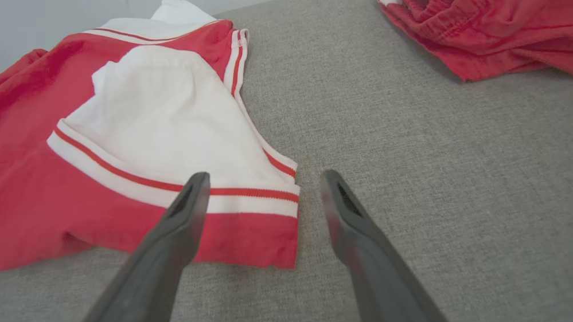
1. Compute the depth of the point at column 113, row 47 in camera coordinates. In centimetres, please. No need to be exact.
25 cm
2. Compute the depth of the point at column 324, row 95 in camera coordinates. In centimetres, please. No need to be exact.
19 cm
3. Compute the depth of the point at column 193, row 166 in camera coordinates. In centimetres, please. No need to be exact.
16 cm
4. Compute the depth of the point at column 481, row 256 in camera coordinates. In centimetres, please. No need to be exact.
12 cm
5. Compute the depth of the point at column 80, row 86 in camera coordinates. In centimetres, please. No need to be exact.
23 cm
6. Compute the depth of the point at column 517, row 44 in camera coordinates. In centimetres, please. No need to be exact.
17 cm
